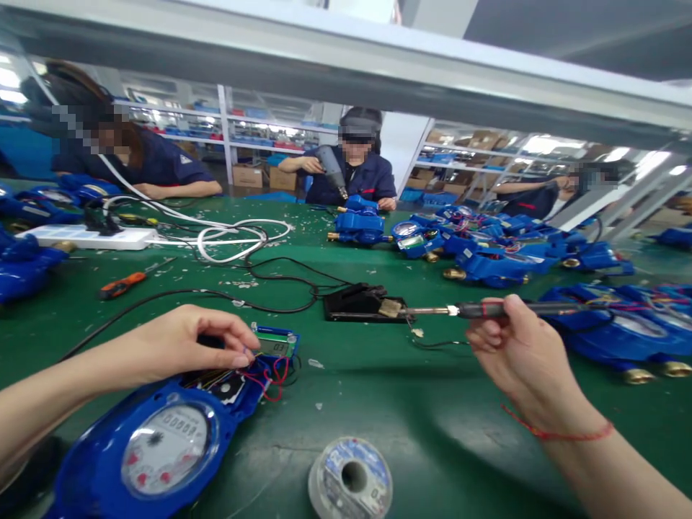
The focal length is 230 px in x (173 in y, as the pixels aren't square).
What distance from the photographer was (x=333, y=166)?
3.127ft

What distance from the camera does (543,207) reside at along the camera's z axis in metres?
1.555

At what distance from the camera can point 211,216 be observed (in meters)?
0.753

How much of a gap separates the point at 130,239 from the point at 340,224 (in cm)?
51.7

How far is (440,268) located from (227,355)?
604 millimetres

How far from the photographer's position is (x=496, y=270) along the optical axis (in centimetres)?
54.7

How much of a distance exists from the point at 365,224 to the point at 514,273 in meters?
0.389

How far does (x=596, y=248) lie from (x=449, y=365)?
2.462ft

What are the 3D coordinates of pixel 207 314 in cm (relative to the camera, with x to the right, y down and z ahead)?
(-11.9, 6.3, 18.3)

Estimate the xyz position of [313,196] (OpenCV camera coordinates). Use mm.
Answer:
(-198, -497, 1352)

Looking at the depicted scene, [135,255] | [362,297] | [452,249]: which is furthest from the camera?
[452,249]

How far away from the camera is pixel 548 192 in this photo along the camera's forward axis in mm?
1600

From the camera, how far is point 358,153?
1095 millimetres

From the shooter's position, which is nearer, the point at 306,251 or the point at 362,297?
the point at 362,297

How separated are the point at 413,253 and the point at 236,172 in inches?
170.46

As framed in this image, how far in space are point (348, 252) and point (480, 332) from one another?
45.0 centimetres

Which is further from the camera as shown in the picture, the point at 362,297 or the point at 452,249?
the point at 452,249

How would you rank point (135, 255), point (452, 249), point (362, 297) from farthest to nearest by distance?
1. point (452, 249)
2. point (135, 255)
3. point (362, 297)

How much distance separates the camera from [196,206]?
0.825 m

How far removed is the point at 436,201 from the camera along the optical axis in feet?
16.342

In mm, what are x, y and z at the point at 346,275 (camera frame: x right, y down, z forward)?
(-3, 50, 529)

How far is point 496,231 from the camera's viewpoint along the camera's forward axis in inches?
31.51
